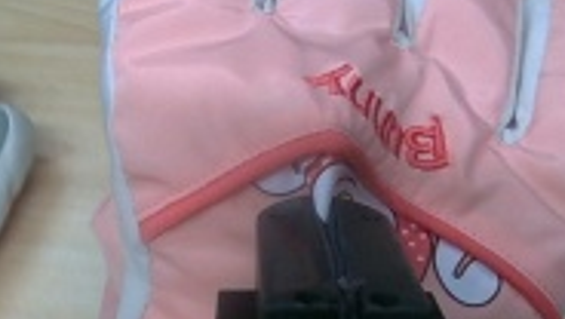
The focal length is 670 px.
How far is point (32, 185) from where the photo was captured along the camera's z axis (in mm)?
237

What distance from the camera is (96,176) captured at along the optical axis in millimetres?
237

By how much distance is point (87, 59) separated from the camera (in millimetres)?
271

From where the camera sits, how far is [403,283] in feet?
0.275

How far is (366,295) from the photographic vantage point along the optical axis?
81mm

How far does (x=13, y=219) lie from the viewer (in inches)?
9.04

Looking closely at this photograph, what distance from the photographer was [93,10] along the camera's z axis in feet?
0.939
